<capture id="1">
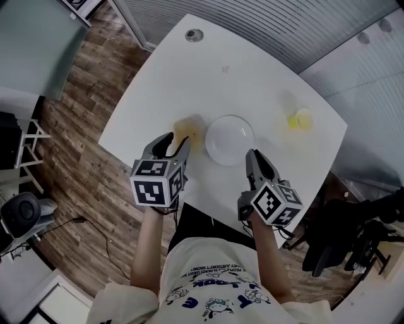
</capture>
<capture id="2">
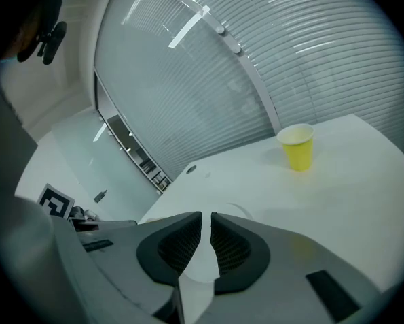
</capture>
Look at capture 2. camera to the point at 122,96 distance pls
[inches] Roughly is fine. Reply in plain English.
The point at 122,96 sits about 27 in away.
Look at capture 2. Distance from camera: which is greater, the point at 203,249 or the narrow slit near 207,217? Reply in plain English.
The narrow slit near 207,217 is deeper.
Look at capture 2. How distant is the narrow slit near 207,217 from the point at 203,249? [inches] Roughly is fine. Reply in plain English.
They're about 3 in apart.
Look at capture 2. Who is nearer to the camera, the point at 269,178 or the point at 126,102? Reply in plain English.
The nearer one is the point at 269,178.
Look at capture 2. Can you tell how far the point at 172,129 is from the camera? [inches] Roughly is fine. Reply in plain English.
It's about 26 in away.
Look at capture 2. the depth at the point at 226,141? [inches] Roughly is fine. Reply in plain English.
It's roughly 20 in from the lens.
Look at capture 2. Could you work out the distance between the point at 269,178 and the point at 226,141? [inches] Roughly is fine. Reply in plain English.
Roughly 14 in.
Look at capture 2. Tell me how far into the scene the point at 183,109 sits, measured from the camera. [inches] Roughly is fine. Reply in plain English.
Maybe 20 in.
